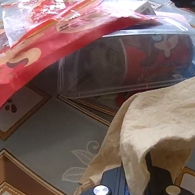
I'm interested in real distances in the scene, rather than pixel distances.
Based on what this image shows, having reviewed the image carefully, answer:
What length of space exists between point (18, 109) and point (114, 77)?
0.096 m

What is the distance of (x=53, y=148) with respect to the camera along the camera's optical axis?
14.6 cm

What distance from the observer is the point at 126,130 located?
101mm

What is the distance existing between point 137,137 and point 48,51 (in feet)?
0.288

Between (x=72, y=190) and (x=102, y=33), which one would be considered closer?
(x=72, y=190)

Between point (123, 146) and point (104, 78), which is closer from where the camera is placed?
point (123, 146)

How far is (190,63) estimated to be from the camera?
18.6 cm

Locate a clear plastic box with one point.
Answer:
(130,62)

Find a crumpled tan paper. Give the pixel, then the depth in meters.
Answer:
[178, 116], 0.096 meters

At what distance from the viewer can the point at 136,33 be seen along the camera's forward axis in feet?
0.520

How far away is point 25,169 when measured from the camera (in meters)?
0.129

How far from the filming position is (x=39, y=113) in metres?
0.168

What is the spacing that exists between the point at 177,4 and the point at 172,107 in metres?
0.133

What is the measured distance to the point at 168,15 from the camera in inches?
11.60

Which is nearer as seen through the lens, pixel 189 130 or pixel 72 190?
pixel 189 130

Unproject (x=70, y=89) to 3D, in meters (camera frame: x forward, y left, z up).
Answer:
(0.162, 0.024, 0.007)

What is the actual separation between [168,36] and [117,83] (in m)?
0.072

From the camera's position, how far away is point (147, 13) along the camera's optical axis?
0.246 m

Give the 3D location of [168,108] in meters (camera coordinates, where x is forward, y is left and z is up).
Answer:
(0.106, -0.043, -0.007)
